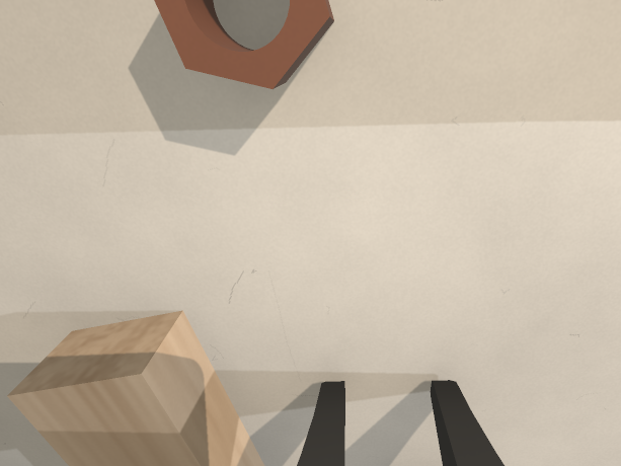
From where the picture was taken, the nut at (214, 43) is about 6 centimetres away.
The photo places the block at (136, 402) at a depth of 9 centimetres.
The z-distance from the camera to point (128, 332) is 11 centimetres.
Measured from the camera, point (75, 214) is 10 centimetres away.
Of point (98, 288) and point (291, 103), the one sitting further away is point (98, 288).
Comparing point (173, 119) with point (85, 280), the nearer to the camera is point (173, 119).
